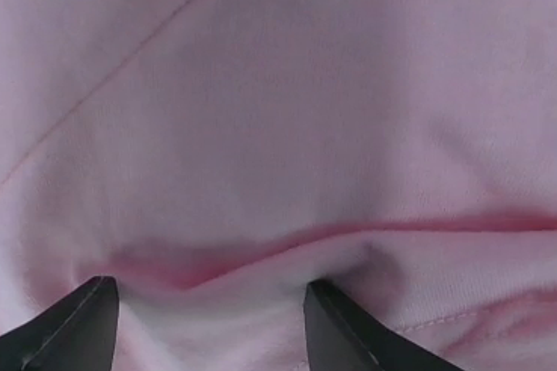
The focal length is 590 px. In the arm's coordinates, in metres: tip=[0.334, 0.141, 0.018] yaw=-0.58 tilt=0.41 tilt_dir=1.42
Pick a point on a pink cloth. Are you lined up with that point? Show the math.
Pink cloth: pixel (221, 85)
Where the gripper would land: (207, 295)
Gap right in the image ≈ 0.002 m
Gap up in the image ≈ 0.053 m
Image right, in the arm's axes = (cos(yaw), sin(yaw)) = (cos(-0.58), sin(-0.58)) = (0.836, -0.548)
Image up, in the arm's axes = (-sin(yaw), cos(yaw)) = (0.548, 0.836)
Move = gap right * image right + gap up * image up = 0.002 * (0.836, -0.548) + 0.053 * (0.548, 0.836) = (0.031, 0.043) m
Target = tip + move = (0.334, 0.141) + (0.031, 0.043) = (0.365, 0.184) m
Distance to move = sqrt(0.031^2 + 0.043^2) = 0.053 m
Lined up (within 0.02 m)? 0.053 >= 0.02, so no
